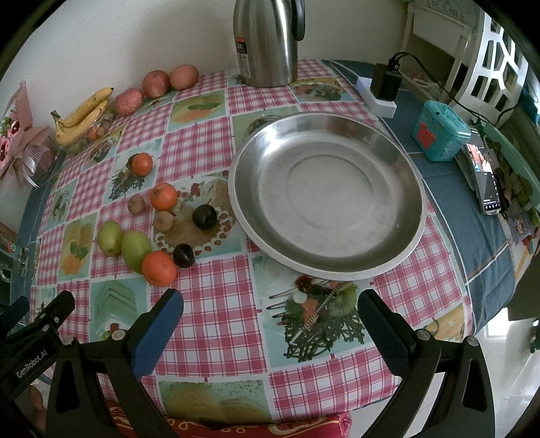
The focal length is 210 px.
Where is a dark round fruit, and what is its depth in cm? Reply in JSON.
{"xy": [205, 215], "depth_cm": 21.8}
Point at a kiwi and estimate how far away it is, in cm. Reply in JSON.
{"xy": [344, 303], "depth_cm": 18.7}
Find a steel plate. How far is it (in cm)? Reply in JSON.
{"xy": [325, 193], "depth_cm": 24.1}
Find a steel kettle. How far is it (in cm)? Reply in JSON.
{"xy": [276, 54], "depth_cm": 28.3}
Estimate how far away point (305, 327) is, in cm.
18.0
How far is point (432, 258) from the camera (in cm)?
19.2
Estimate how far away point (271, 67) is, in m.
0.310
